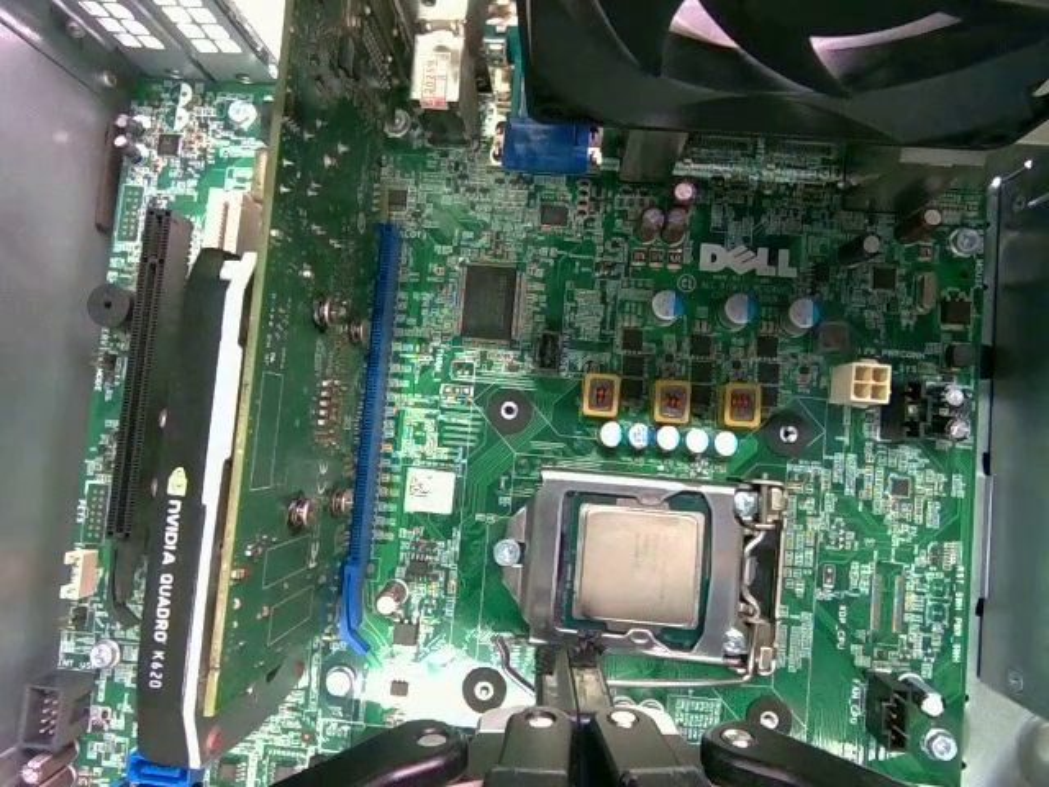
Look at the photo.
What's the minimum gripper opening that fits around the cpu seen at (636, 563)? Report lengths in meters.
0.031

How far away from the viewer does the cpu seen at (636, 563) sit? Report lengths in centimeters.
16.7

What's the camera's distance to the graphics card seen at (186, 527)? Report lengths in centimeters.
10.7

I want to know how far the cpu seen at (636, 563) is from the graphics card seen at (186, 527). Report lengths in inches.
4.2

